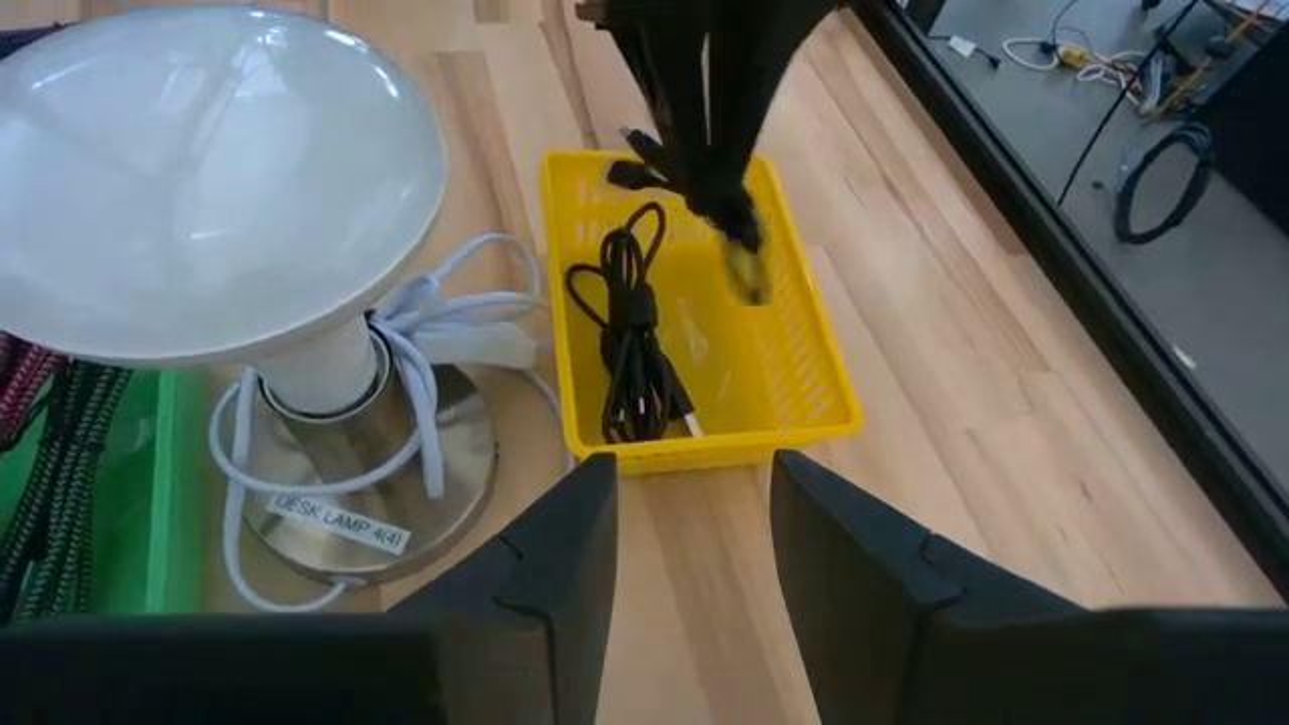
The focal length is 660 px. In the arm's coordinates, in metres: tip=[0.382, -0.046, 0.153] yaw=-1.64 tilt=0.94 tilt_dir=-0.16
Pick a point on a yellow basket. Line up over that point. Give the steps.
Yellow basket: pixel (754, 355)
Spot straight below the gripper: (612, 651)
Gap right in the picture ≈ 0.066 m
Gap up in the picture ≈ 0.135 m
Picture right, in the arm's axes = (cos(yaw), sin(yaw)) = (cos(-1.64), sin(-1.64)) = (-0.069, -0.998)
Picture up, in the arm's axes = (-sin(yaw), cos(yaw)) = (0.998, -0.069)
Move = gap right * picture right + gap up * picture up = 0.066 * (-0.069, -0.998) + 0.135 * (0.998, -0.069) = (0.130, -0.075) m
New position = tip + move = (0.382, -0.046) + (0.130, -0.075) = (0.512, -0.121) m
Length of the move = sqrt(0.130^2 + (-0.075)^2) = 0.150 m
Already lined up (within 0.02 m)? 0.150 >= 0.02, so no
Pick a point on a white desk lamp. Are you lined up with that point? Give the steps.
White desk lamp: pixel (226, 158)
Spot straight below the gripper: (612, 651)
Gap right in the picture ≈ -0.089 m
Gap up in the picture ≈ 0.054 m
Picture right, in the arm's axes = (cos(yaw), sin(yaw)) = (cos(-1.64), sin(-1.64)) = (-0.069, -0.998)
Picture up, in the arm's axes = (-sin(yaw), cos(yaw)) = (0.998, -0.069)
Move = gap right * picture right + gap up * picture up = -0.089 * (-0.069, -0.998) + 0.054 * (0.998, -0.069) = (0.060, 0.085) m
New position = tip + move = (0.382, -0.046) + (0.060, 0.085) = (0.442, 0.039) m
Length of the move = sqrt(0.060^2 + 0.085^2) = 0.104 m
Lined up (within 0.02 m)? 0.104 >= 0.02, so no
